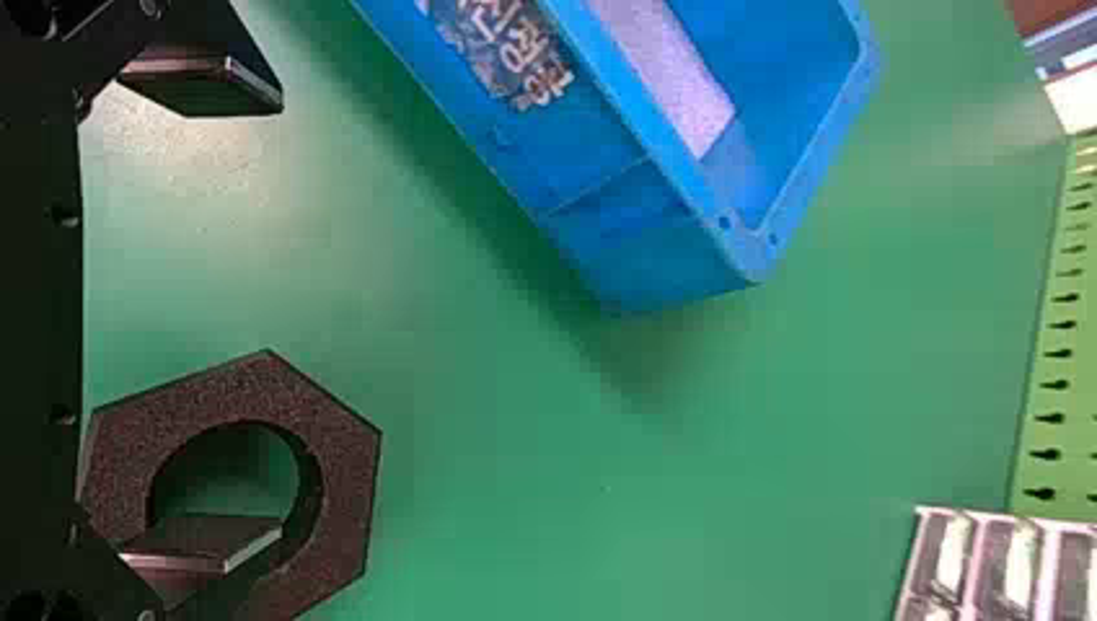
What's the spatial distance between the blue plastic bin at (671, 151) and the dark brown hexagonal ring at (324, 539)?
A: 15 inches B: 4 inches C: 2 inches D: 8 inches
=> D
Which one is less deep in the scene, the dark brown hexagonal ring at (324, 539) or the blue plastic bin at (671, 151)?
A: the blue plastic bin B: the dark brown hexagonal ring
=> B
